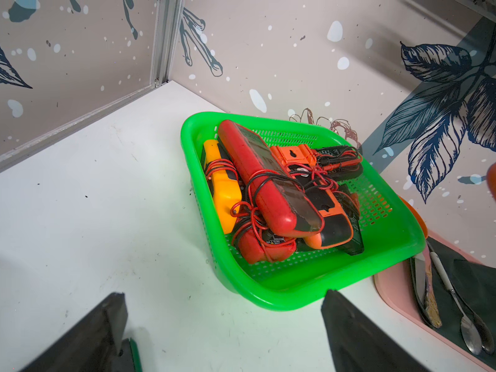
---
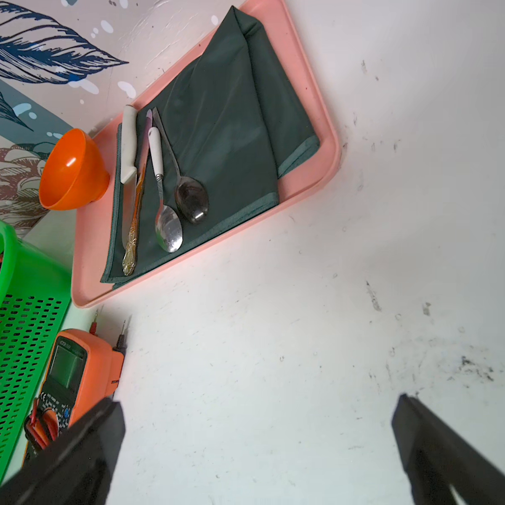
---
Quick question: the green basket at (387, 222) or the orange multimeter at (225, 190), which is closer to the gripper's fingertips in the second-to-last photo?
orange multimeter
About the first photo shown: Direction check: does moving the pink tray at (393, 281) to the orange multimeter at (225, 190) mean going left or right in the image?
left
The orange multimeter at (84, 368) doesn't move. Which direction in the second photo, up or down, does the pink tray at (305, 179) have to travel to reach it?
down
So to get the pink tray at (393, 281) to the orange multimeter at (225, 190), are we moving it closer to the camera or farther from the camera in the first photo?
closer
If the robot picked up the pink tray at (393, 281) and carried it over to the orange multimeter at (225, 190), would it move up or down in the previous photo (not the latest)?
up
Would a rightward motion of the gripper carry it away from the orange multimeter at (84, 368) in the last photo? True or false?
True
